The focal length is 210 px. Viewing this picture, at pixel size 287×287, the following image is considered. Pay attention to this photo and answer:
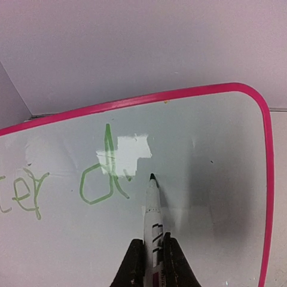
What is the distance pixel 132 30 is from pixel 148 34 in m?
0.040

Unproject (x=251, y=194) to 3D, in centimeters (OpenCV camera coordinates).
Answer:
(8.1, 3.9, 13.7)

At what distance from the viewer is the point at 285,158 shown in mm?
334

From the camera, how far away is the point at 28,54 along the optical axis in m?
0.567

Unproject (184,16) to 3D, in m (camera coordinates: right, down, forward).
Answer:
(0.086, -0.273, 0.375)

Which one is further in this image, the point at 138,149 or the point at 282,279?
the point at 282,279

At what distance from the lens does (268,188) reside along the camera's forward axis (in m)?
0.134

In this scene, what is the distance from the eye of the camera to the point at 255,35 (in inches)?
13.88

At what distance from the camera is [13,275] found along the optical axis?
0.624 feet

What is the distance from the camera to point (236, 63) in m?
0.419

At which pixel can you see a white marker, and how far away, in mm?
(152,209), 112 mm

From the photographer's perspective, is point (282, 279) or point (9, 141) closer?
point (9, 141)

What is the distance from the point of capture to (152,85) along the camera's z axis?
21.44 inches

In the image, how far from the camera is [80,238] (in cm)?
16.3

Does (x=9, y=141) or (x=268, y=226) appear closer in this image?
(x=268, y=226)

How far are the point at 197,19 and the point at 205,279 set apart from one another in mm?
448

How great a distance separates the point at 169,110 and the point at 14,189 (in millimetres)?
161

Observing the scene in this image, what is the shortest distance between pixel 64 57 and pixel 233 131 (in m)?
0.567
